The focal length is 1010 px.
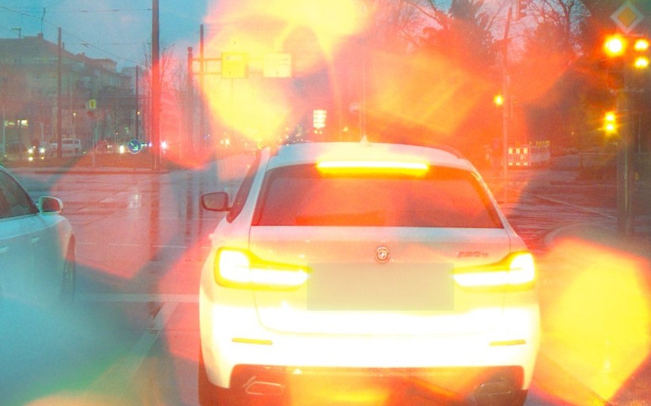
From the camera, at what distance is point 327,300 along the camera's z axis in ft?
16.0

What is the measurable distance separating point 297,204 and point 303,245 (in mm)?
213

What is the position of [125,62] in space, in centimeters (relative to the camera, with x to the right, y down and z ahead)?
(-881, -592, 4396)

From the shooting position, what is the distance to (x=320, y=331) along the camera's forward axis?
4862mm

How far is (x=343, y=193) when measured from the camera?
4.92m

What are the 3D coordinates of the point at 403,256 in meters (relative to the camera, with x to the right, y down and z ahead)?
(0.38, 0.25, 4.89)

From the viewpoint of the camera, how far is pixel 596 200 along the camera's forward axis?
4979 millimetres

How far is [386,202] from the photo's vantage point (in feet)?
16.1

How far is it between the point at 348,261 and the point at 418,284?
1.15 ft

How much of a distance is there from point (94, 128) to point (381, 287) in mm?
40646

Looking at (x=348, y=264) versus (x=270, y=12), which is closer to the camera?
(x=348, y=264)

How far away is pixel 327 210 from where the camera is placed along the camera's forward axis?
490 cm

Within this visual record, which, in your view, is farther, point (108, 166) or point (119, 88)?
point (108, 166)

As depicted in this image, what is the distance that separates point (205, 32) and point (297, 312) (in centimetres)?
6486

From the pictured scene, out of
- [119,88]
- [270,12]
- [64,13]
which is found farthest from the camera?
[270,12]

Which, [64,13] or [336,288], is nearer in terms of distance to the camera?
[336,288]

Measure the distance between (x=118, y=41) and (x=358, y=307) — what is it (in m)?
40.6

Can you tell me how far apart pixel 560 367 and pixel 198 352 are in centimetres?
173

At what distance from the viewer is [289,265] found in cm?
486

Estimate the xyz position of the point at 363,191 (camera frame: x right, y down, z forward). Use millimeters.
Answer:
(188, -57, 4928)

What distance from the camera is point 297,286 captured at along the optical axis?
192 inches

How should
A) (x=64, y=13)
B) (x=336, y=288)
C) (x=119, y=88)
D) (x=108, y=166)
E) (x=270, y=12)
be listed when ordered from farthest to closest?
(x=270, y=12), (x=108, y=166), (x=64, y=13), (x=119, y=88), (x=336, y=288)

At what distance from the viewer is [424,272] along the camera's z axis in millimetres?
4941
